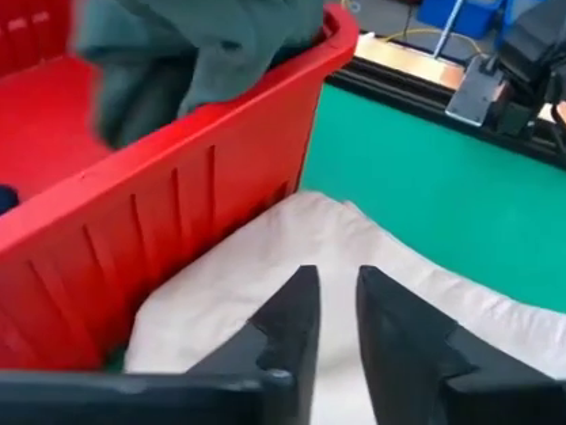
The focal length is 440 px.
The extra depth of the surface at (x=543, y=331) over the surface at (x=417, y=374) is 0.28m.
Subtracting the depth of the surface at (x=386, y=365) from that of the surface at (x=387, y=79) gives 0.58m.
Between the surface at (x=118, y=59) and the surface at (x=439, y=132), the lens is nearest to the surface at (x=118, y=59).
